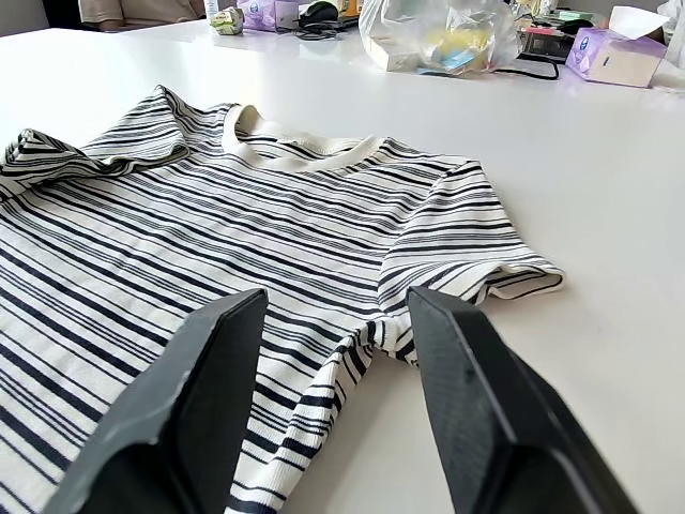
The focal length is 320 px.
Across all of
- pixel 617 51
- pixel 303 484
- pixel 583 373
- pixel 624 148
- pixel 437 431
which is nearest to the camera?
pixel 437 431

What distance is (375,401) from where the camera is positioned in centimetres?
13.4

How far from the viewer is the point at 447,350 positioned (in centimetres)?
7.2

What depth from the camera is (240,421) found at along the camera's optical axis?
0.08 meters

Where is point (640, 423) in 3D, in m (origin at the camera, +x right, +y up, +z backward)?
(0.124, -0.061, -0.132)

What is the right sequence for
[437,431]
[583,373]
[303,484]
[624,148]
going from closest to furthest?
[437,431] < [303,484] < [583,373] < [624,148]

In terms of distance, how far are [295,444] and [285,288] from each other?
0.267 feet

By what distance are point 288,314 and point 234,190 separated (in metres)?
0.13

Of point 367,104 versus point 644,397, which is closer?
point 644,397

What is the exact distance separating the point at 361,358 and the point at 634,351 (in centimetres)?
13.7

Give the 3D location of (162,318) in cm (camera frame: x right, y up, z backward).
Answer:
(-8.7, -2.1, -15.9)

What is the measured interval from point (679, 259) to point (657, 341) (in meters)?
0.09

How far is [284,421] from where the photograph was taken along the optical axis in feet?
0.41

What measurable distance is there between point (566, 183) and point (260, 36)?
77.4 centimetres

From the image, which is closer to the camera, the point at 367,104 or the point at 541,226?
the point at 541,226

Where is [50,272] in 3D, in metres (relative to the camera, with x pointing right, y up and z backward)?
(-0.160, 0.002, -0.178)

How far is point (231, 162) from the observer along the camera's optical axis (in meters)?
0.28

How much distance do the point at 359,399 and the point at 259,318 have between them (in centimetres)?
6.1

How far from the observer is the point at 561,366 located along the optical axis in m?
0.15

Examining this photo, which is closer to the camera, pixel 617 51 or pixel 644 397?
pixel 644 397

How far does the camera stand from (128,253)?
0.19 m

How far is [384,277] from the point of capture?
17.7 centimetres

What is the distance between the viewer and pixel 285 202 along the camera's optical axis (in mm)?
238
